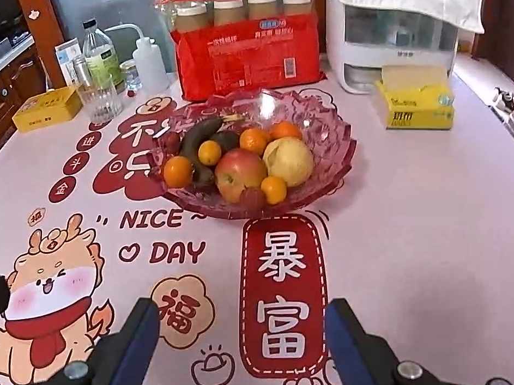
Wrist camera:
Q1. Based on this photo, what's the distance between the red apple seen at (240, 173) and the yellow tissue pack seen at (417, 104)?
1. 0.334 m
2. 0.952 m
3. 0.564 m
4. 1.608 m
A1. 1

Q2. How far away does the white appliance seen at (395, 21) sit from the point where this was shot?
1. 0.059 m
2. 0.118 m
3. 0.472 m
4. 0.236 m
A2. 3

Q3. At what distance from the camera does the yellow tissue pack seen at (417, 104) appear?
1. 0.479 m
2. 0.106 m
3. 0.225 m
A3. 1

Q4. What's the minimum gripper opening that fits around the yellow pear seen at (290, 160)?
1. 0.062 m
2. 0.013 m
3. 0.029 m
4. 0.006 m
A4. 1

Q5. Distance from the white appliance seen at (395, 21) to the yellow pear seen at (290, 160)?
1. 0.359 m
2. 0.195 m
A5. 1

